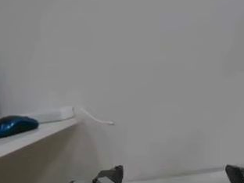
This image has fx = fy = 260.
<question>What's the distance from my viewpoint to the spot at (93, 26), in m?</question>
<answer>around 0.723 metres</answer>
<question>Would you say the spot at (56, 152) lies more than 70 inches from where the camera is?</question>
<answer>no</answer>
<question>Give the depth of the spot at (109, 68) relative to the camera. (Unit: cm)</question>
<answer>around 72.0 centimetres</answer>
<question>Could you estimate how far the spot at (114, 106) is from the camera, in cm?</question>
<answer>around 72.2 centimetres</answer>
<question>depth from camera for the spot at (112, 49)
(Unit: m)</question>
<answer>around 0.715 metres</answer>
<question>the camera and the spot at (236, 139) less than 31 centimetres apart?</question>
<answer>no</answer>
